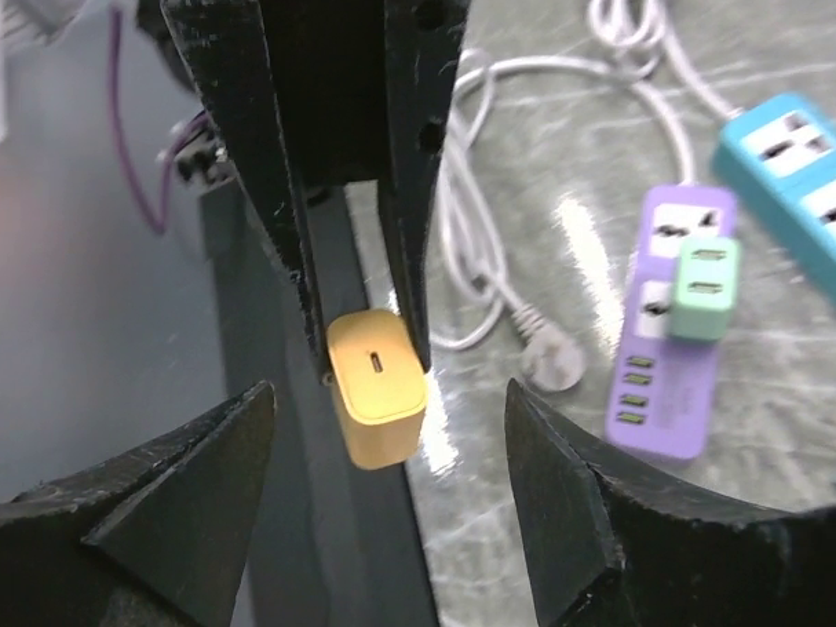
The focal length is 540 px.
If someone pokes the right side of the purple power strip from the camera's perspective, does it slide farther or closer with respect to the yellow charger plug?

closer

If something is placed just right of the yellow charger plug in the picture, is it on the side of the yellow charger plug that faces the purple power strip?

yes

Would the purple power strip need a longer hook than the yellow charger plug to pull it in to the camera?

yes

